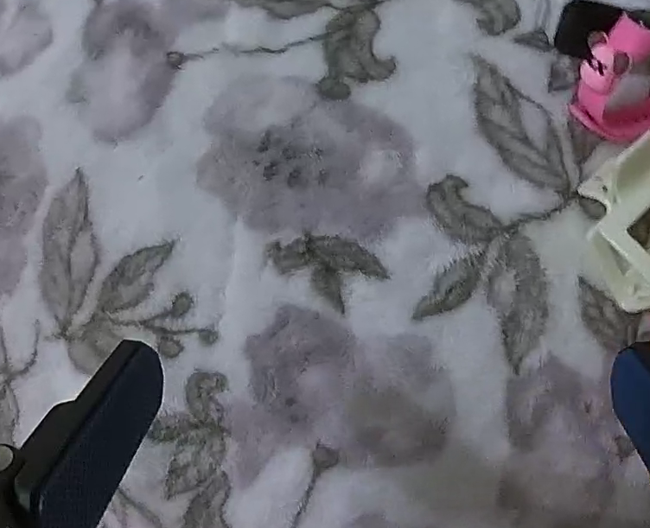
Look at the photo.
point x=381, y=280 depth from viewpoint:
170 millimetres.
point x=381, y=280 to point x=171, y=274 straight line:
69 millimetres.
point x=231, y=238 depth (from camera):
174 millimetres.
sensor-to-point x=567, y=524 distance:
154 millimetres.
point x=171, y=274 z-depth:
173 millimetres.
